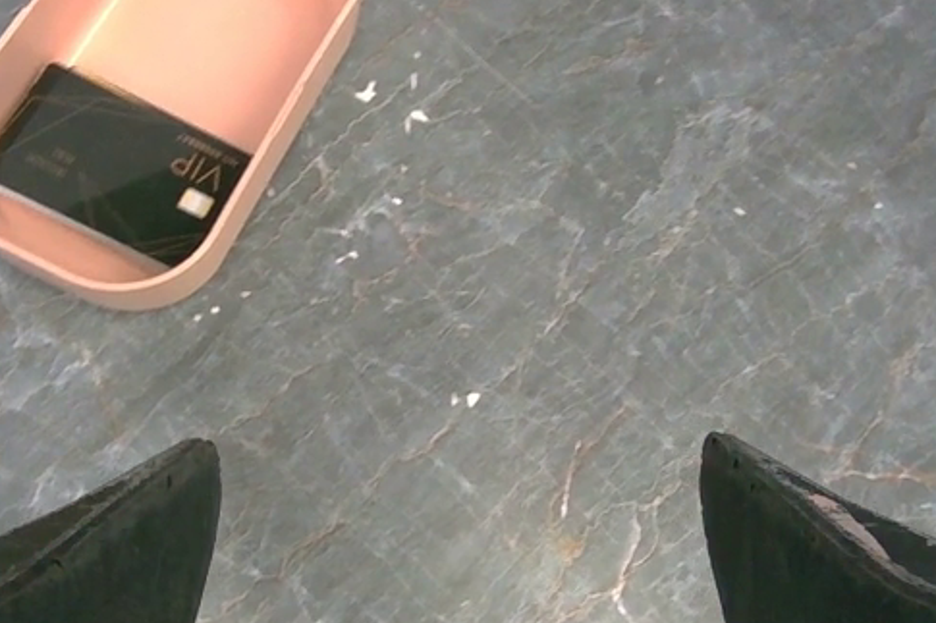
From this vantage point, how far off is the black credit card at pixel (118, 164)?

32 cm

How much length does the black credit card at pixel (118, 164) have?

8 cm

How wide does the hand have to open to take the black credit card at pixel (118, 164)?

5 cm

